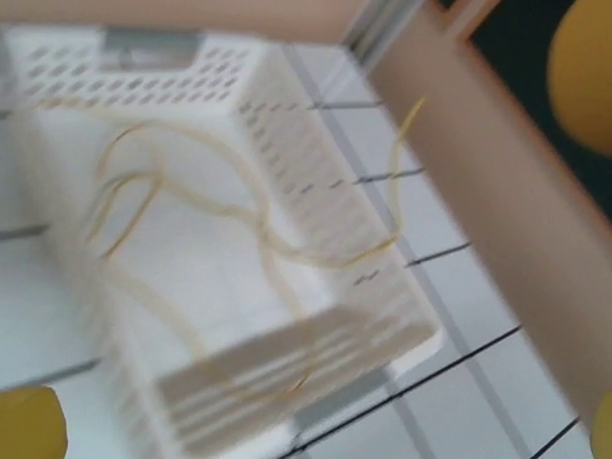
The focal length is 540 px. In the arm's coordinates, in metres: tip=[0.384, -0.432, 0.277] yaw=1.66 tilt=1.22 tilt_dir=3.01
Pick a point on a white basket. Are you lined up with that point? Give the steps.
White basket: pixel (239, 91)
Going straight down, the gripper lands: below the picture
Error right in the picture: about 0.038 m
Error up in the picture: about 0.373 m
Picture right, in the arm's axes = (cos(yaw), sin(yaw)) = (cos(1.66), sin(1.66)) = (-0.089, 0.996)
Picture up, in the arm's axes = (-sin(yaw), cos(yaw)) = (-0.996, -0.089)
Move = error right * picture right + error up * picture up = 0.038 * (-0.089, 0.996) + 0.373 * (-0.996, -0.089) = (-0.375, 0.005) m
New position = tip + move = (0.384, -0.432) + (-0.375, 0.005) = (0.009, -0.427) m
Distance to move = sqrt((-0.375)^2 + 0.005^2) = 0.375 m
Lined up (within 0.02 m)? 0.375 >= 0.02, so no
